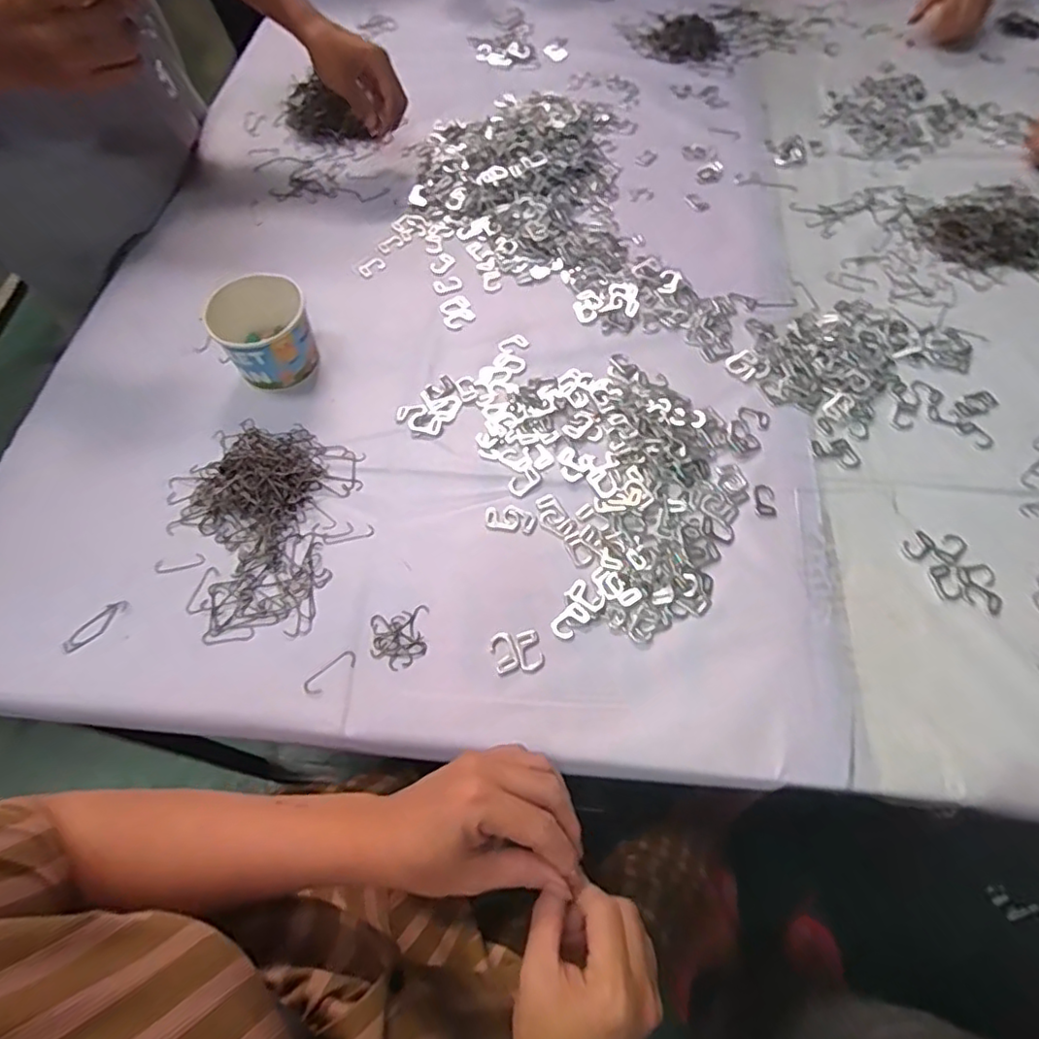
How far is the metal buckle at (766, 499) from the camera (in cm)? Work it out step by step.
Endpoints: (761, 484), (767, 517)
Physical span ≈ 2.9 cm
Span in pixels = √((767 − 761)² + (517 − 484)²) = 34 px
Focal length ≈ 610 px
Distance from the camera = focal length × physical span / span in pixels = 610 × 2.9 / 34 = 52.0 cm
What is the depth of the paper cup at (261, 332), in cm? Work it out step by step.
Endpoints: (261, 273), (261, 389)
Physical span ≈ 11.5 cm
Span in pixels = 389 − 273 = 116 px
Distance from the camera = focal length × physical span / span in pixels = 610 × 11.5 / 116 = 60.5 cm
